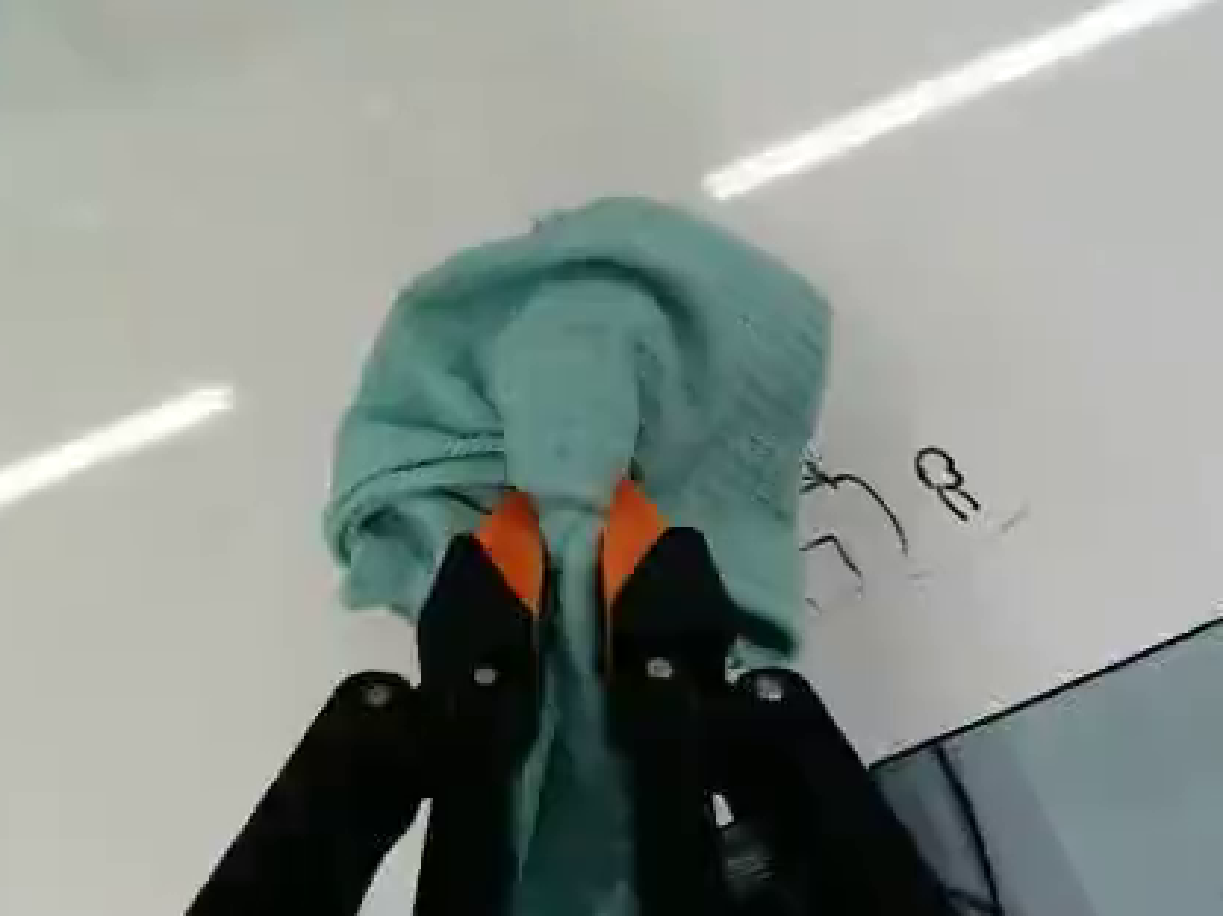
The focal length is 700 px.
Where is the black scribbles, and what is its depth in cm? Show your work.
Pixel: (944, 484)
Endpoints: (919, 450), (980, 518)
Span in the image = √((980 − 919)² + (518 − 450)²) = 91 px
Real span ≈ 3.5 cm
Depth = focal length × real span ÷ span in the image = 700 × 3.5 ÷ 91 = 26.9 cm
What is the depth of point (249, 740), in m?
0.296
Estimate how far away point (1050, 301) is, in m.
0.290
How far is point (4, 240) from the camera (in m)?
0.366
